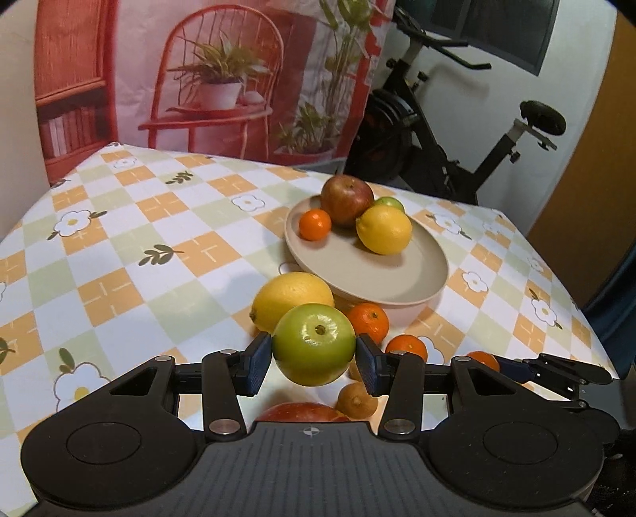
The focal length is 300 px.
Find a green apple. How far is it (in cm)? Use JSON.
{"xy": [314, 338], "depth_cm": 13.9}
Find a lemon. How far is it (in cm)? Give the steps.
Location: (385, 228)
Opposite edges: (366, 210), (404, 248)
Size in the image = √((404 − 366)² + (248 − 210)²) = 54 px
True size ≈ 6.0 cm
Distance = focal length × true size / size in the image = 300 × 6.0 / 54 = 33.3 cm
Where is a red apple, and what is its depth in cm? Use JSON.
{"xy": [345, 196], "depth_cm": 33.7}
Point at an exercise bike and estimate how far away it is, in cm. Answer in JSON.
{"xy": [382, 153], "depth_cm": 133.3}
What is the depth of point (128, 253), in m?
0.271
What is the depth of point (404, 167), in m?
1.336
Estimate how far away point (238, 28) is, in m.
0.617
